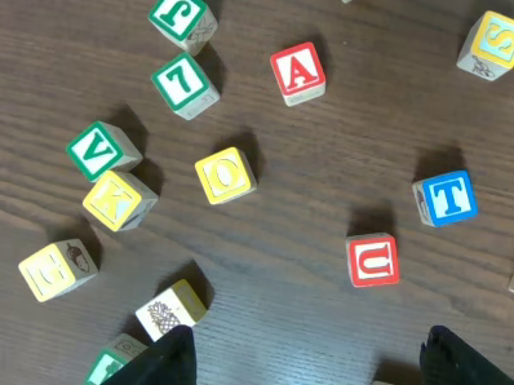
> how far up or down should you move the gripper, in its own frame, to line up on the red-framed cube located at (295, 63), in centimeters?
Up 3.3 cm
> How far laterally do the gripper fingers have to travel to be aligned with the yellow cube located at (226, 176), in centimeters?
Left 5.1 cm
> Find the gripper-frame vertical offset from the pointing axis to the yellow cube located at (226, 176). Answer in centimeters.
Down 3.3 cm
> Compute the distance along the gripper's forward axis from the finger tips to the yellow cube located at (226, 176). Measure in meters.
0.182 m
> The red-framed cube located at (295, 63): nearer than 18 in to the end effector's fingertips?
Yes
